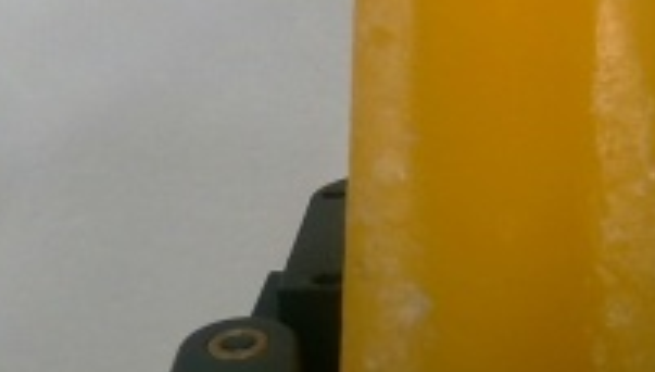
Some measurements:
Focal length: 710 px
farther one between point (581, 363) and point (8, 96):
Point (8, 96)
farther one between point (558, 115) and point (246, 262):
Point (246, 262)
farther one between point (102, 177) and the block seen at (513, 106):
Point (102, 177)
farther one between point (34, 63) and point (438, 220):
Point (34, 63)
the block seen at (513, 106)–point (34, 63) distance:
15 cm
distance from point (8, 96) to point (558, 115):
16 cm
